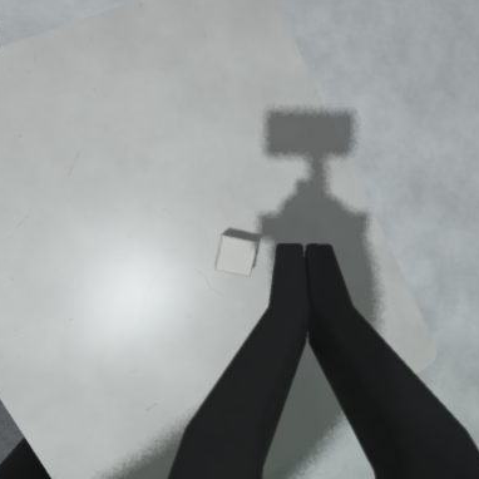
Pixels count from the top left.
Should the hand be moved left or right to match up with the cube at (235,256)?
Should be left.
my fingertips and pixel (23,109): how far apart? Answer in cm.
Looks like 31.7 centimeters.
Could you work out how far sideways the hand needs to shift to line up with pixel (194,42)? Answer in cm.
It comes to 9.0 centimeters to the left.
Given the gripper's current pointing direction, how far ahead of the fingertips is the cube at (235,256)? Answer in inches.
Still 5.9 inches.
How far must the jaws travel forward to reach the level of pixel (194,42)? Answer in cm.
28.4 centimeters.
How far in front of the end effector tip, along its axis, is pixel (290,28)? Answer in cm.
I'd say 31.7 centimeters.
